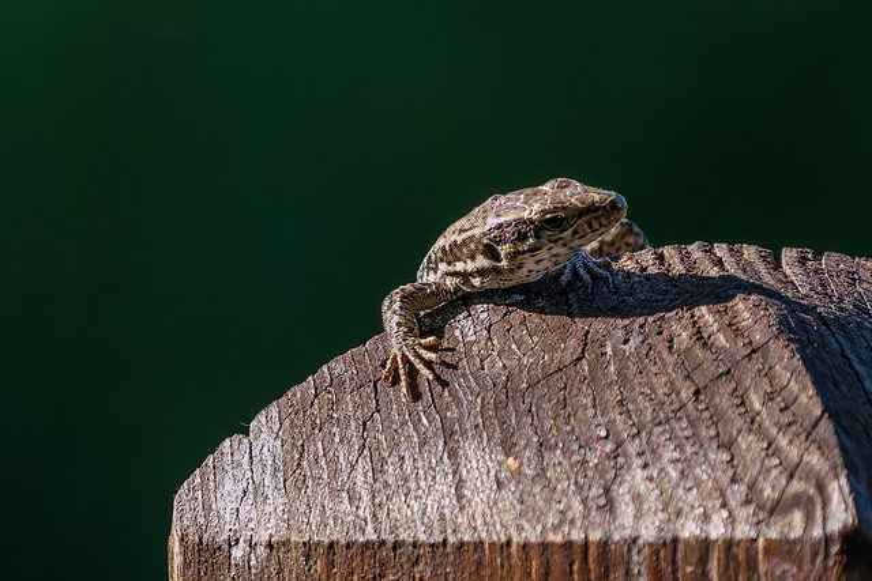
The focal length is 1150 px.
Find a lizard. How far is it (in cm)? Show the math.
Position in the image: (507, 257)
Opposite edges: (384, 325), (621, 197)
Apparent size = √((621 - 384)² + (325 - 197)²) = 269 px
Physical size ≈ 2.9 cm
Depth = focal length · physical size / apparent size = 1150 · 2.9 / 269 = 12.4 cm
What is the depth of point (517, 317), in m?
0.105
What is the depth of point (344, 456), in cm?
9.7
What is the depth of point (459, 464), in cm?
9.3
